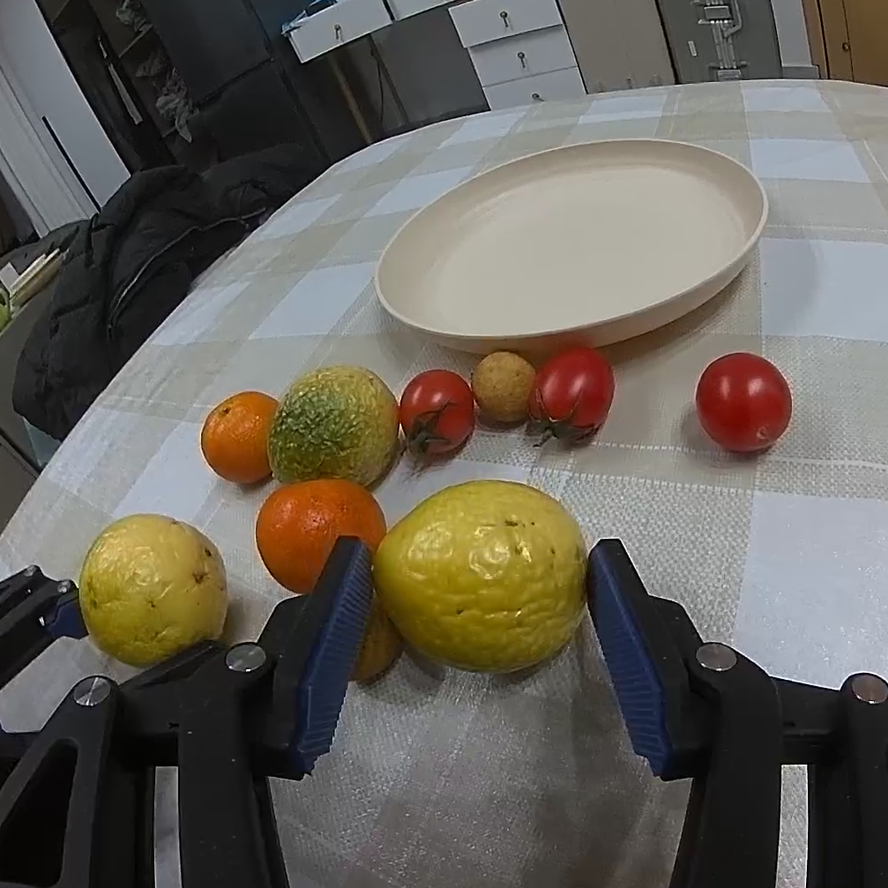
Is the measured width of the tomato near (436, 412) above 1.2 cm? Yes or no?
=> yes
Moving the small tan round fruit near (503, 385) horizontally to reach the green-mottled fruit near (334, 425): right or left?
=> left
